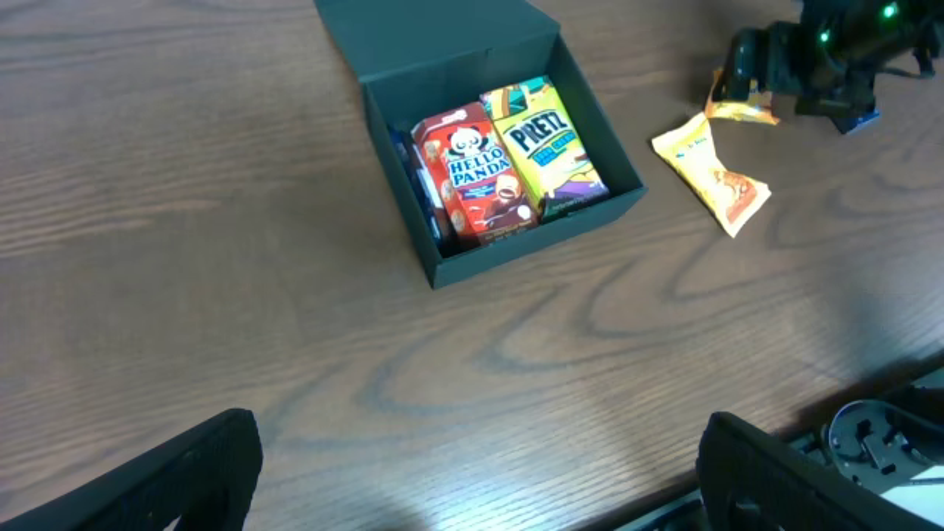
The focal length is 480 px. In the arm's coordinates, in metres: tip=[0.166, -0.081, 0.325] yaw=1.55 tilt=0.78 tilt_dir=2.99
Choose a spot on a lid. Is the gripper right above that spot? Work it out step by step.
Lid: at (401, 34)
Going straight down, the gripper lands at: (423, 425)
Gap right in the image: about -0.038 m
Gap up in the image: about 0.351 m
Image right, in the arm's axes = (cos(yaw), sin(yaw)) = (cos(1.55), sin(1.55)) = (0.021, 1.000)
Image up, in the arm's axes = (-sin(yaw), cos(yaw)) = (-1.000, 0.021)
Move = gap right * image right + gap up * image up = -0.038 * (0.021, 1.000) + 0.351 * (-1.000, 0.021) = (-0.352, -0.031) m
New position = tip + move = (0.166, -0.081) + (-0.352, -0.031) = (-0.186, -0.112) m
Length of the move = sqrt((-0.352)^2 + (-0.031)^2) = 0.353 m
Lined up (within 0.02 m)? 0.353 >= 0.02, so no
